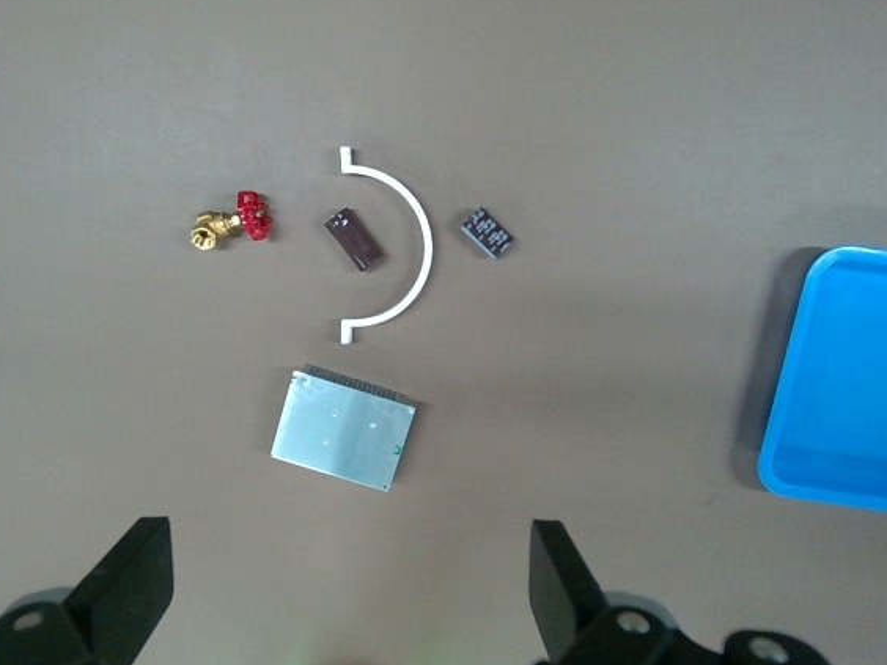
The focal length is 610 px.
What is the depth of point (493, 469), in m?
0.67
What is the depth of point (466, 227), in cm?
60.7
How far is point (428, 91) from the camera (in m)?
0.60
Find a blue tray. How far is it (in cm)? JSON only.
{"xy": [828, 387], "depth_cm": 63.1}
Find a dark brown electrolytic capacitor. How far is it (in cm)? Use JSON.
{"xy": [354, 239], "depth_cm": 61.7}
